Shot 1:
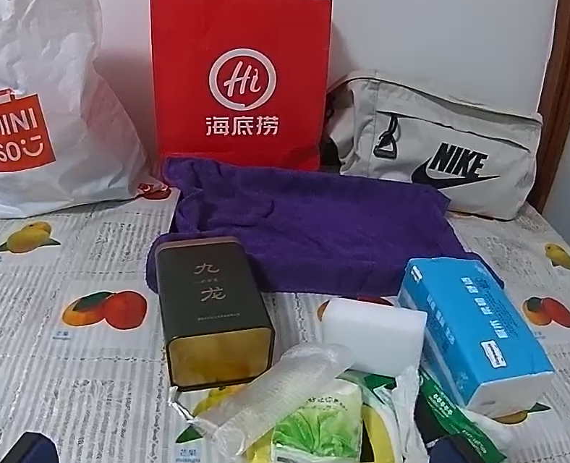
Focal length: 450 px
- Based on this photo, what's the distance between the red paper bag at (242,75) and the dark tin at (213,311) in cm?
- roughly 34.9 cm
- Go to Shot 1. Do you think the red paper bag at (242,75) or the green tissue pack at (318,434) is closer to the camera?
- the green tissue pack
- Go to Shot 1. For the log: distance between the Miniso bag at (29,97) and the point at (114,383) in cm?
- roughly 32.6 cm
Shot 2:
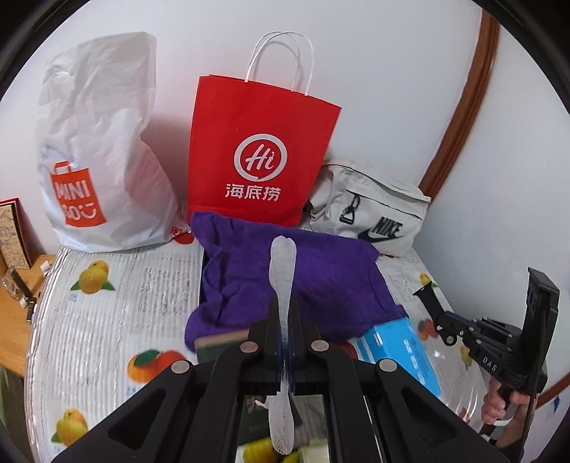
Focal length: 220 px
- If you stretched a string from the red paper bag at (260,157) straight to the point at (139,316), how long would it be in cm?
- roughly 30.0 cm
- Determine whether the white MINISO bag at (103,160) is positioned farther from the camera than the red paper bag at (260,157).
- no
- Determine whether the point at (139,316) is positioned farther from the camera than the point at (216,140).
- no
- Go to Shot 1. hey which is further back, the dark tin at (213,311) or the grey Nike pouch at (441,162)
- the grey Nike pouch
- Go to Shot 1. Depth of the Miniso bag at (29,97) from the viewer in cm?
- roughly 42.0 cm
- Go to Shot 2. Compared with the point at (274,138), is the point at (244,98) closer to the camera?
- yes
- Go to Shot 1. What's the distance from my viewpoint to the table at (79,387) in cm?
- roughly 31.6 cm
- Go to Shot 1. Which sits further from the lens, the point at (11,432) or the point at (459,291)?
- the point at (459,291)
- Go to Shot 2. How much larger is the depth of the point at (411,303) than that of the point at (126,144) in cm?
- roughly 23.5 cm
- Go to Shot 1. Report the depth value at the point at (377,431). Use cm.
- roughly 28.4 cm
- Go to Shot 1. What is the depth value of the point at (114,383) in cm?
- roughly 32.5 cm
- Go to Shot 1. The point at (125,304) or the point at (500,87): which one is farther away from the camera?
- the point at (500,87)
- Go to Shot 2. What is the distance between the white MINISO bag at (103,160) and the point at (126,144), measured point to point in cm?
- roughly 3.3 cm
